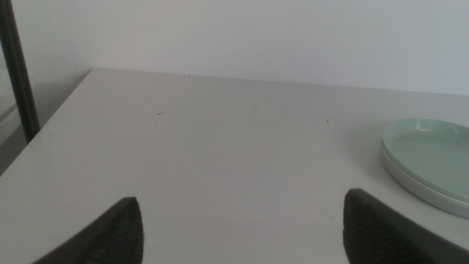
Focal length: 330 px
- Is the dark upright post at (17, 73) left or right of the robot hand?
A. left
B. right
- A
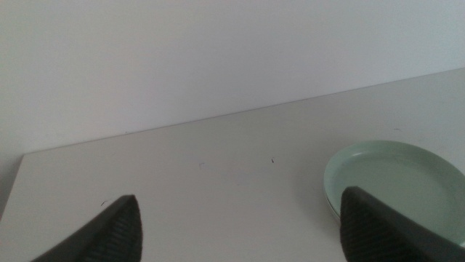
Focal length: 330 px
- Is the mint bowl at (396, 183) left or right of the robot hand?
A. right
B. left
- A
